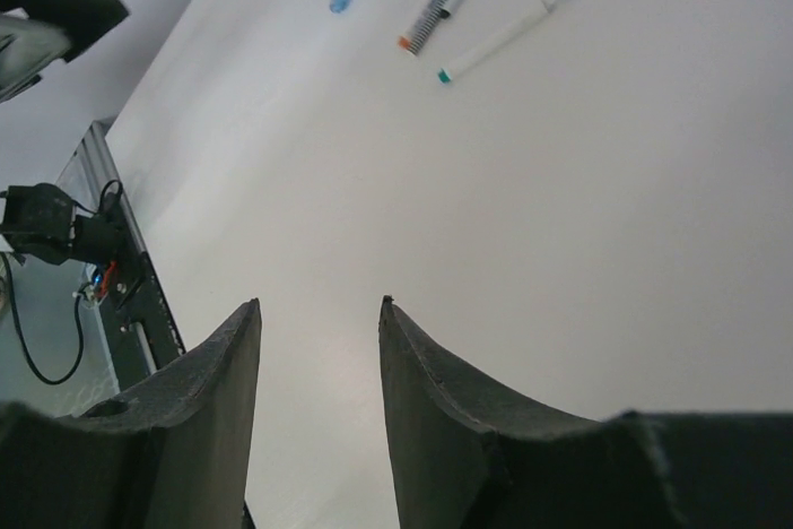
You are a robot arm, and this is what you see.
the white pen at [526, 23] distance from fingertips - 13.6 in
